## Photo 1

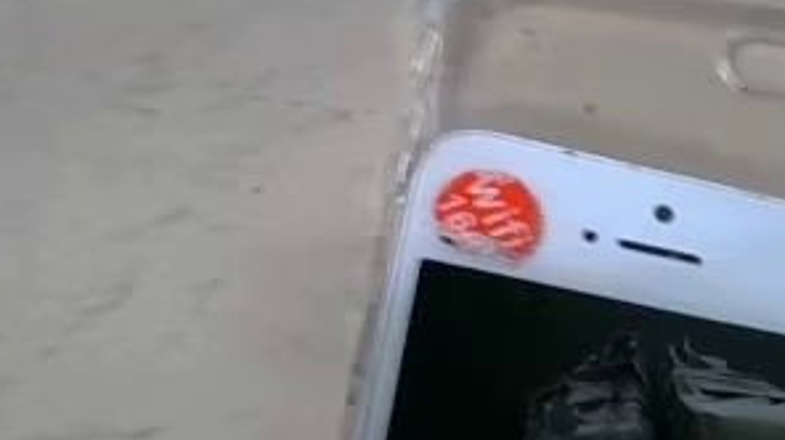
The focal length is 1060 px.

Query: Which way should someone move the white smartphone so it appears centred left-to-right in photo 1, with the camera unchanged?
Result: left
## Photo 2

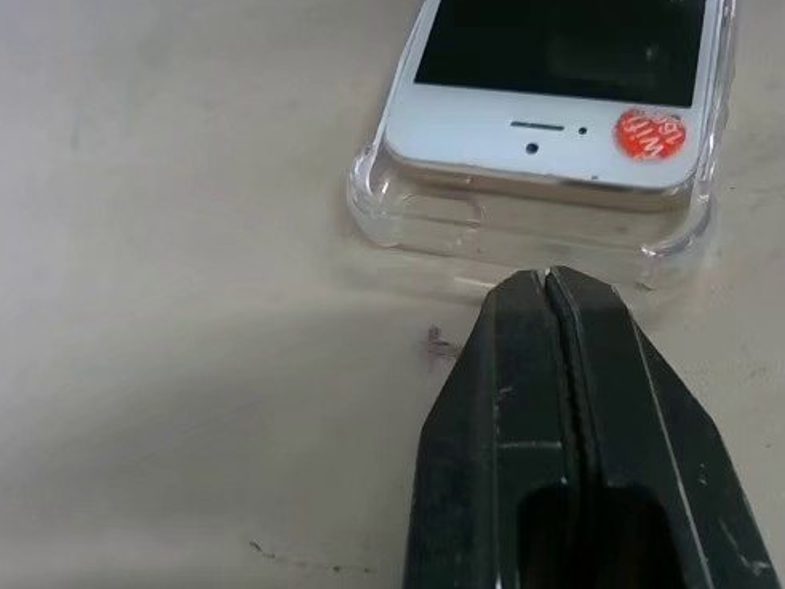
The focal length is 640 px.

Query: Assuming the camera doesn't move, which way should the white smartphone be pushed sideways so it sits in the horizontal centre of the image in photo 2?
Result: left
